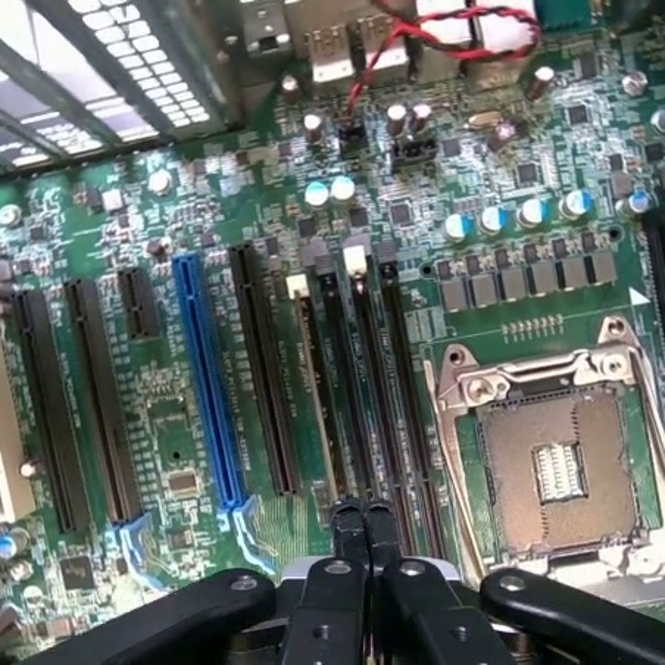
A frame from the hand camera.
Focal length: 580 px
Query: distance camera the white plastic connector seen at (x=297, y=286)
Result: 18.9 cm
